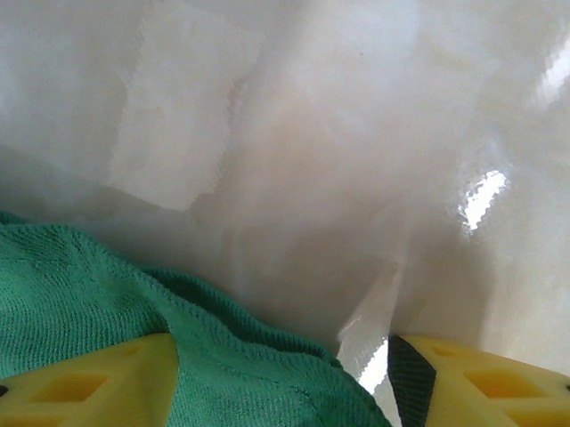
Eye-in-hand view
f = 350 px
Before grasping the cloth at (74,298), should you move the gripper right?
nope
